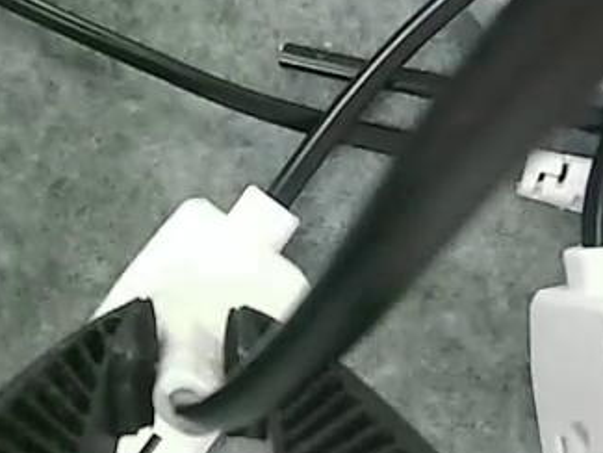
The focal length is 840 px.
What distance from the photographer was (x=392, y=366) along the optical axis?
16.2 centimetres

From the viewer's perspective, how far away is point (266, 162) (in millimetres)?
155

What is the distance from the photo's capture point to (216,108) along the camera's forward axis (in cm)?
15.2

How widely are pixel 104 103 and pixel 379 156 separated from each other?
5.2 cm

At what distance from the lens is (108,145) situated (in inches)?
5.91

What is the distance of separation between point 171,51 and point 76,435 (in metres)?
0.077

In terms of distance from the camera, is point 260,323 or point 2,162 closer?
point 260,323

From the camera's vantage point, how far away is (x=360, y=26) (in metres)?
0.154

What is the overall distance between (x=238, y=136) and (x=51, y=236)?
0.039 m

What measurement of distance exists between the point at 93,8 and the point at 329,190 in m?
0.054

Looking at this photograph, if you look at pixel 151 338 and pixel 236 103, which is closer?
pixel 151 338

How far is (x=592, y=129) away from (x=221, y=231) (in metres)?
0.072

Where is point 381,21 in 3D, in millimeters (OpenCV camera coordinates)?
(15, -38, 154)

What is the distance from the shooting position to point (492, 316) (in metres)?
0.162

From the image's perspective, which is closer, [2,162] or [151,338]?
[151,338]

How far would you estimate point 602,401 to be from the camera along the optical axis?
0.142m

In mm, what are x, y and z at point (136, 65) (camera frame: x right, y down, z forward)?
(-30, -29, 148)

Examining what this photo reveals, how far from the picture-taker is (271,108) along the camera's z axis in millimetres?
150

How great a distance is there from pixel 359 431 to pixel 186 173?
0.217 feet

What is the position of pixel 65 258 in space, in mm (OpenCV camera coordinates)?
(-43, 6, 152)

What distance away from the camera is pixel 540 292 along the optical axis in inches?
6.21
